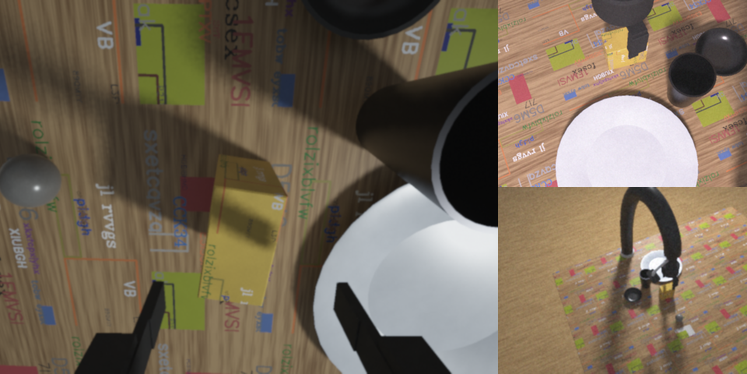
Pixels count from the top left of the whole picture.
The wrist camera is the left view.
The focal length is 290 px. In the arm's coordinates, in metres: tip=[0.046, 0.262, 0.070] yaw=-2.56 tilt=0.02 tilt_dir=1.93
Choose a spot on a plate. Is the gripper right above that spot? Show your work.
Plate: pixel (442, 287)
Where the gripper would land: (246, 261)
Gap right in the picture ≈ 0.176 m
Gap up in the picture ≈ -0.073 m
Picture right, in the arm's axes = (cos(yaw), sin(yaw)) = (cos(-2.56), sin(-2.56)) = (-0.836, -0.549)
Picture up, in the arm's axes = (-sin(yaw), cos(yaw)) = (0.549, -0.836)
Move = gap right * picture right + gap up * picture up = 0.176 * (-0.836, -0.549) + (-0.073) * (0.549, -0.836) = (-0.187, -0.036) m
New position = tip + move = (0.046, 0.262) + (-0.187, -0.036) = (-0.141, 0.226) m
Distance to move = sqrt((-0.187)^2 + (-0.036)^2) = 0.190 m
Lined up (within 0.02 m)? 0.190 >= 0.02, so no
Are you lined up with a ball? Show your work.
Ball: pixel (29, 180)
Where the gripper would land: (246, 261)
Gap right in the picture ≈ -0.146 m
Gap up in the picture ≈ 0.037 m
Picture right, in the arm's axes = (cos(yaw), sin(yaw)) = (cos(-2.56), sin(-2.56)) = (-0.836, -0.549)
Picture up, in the arm's axes = (-sin(yaw), cos(yaw)) = (0.549, -0.836)
Move = gap right * picture right + gap up * picture up = -0.146 * (-0.836, -0.549) + 0.037 * (0.549, -0.836) = (0.142, 0.049) m
New position = tip + move = (0.046, 0.262) + (0.142, 0.049) = (0.188, 0.311) m
Distance to move = sqrt(0.142^2 + 0.049^2) = 0.150 m
Lined up (within 0.02 m)? 0.150 >= 0.02, so no
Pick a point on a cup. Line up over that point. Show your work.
Cup: pixel (479, 144)
Where the gripper would land: (246, 261)
Gap right in the picture ≈ 0.137 m
Gap up in the picture ≈ 0.062 m
Picture right, in the arm's axes = (cos(yaw), sin(yaw)) = (cos(-2.56), sin(-2.56)) = (-0.836, -0.549)
Picture up, in the arm's axes = (-sin(yaw), cos(yaw)) = (0.549, -0.836)
Move = gap right * picture right + gap up * picture up = 0.137 * (-0.836, -0.549) + 0.062 * (0.549, -0.836) = (-0.080, -0.127) m
New position = tip + move = (0.046, 0.262) + (-0.080, -0.127) = (-0.034, 0.135) m
Distance to move = sqrt((-0.080)^2 + (-0.127)^2) = 0.150 m
Lined up before the move (within 0.02 m)? 0.150 >= 0.02, so no
